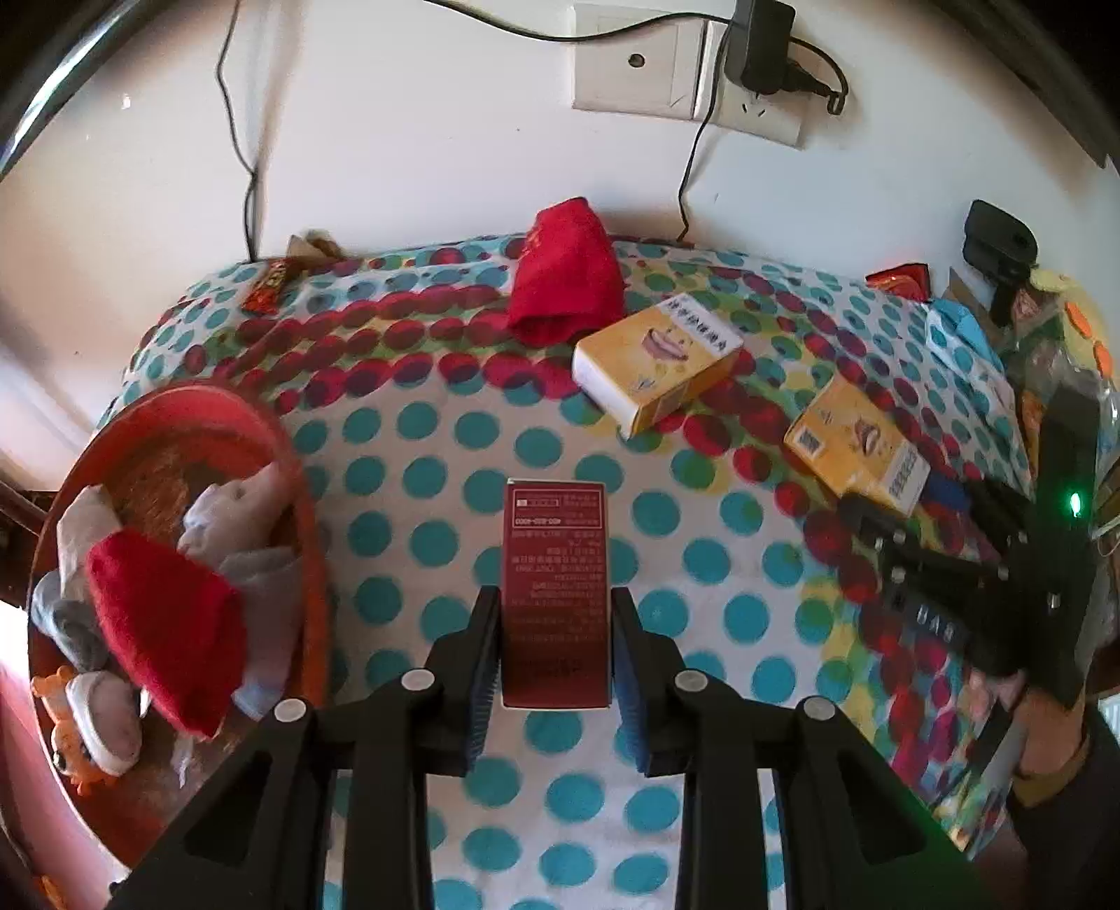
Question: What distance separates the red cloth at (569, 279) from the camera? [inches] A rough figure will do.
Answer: 9

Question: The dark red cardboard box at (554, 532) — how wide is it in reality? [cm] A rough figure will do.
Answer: 3

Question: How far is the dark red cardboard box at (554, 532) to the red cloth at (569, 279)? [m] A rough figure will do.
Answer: 0.18

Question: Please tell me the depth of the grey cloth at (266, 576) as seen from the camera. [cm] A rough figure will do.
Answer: 15

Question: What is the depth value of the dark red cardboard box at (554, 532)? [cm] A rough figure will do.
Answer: 11

